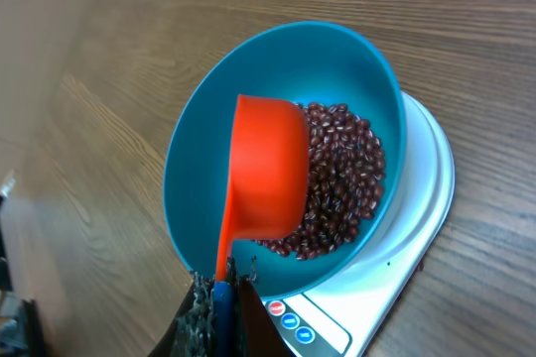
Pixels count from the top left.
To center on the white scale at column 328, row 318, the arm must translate right.
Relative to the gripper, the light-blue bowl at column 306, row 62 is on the right.
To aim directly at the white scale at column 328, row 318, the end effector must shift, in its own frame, down.
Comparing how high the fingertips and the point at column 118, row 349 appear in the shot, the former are higher.
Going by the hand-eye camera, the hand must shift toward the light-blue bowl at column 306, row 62 up.
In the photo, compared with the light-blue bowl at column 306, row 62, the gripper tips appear lower.
